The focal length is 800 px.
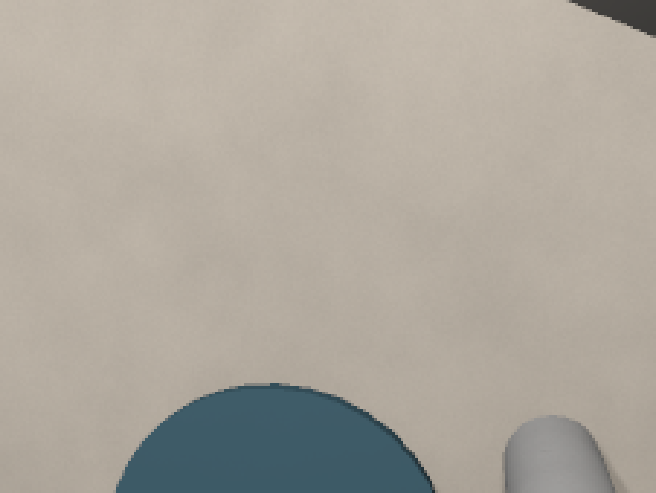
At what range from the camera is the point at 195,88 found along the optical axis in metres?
0.195

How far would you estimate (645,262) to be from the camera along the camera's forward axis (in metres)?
0.181

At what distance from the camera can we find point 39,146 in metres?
0.204

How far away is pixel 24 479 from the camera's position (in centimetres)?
21.6

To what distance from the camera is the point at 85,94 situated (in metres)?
0.200

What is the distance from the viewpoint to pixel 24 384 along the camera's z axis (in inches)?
8.37
